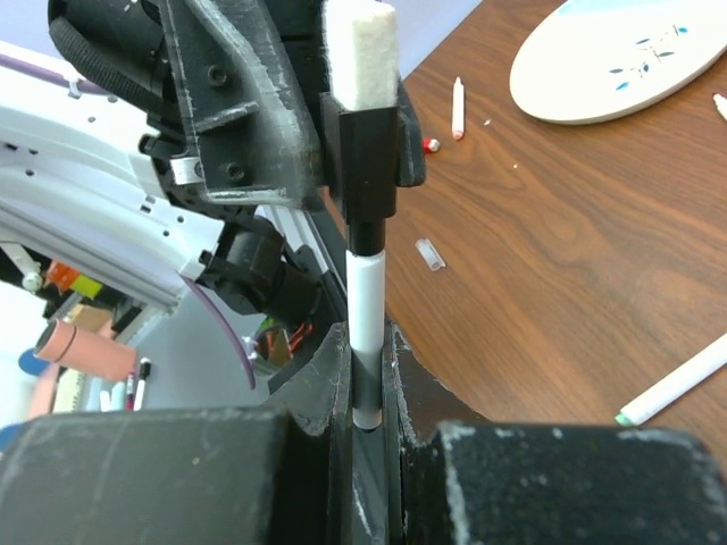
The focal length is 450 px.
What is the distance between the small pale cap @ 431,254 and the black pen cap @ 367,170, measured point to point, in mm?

374 millimeters

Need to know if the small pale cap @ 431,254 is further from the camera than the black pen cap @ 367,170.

yep

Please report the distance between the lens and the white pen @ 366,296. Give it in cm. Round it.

11 centimeters

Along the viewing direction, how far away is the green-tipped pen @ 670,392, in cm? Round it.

27 centimeters

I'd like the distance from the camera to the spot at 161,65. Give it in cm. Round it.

21 centimeters

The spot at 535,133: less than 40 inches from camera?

yep

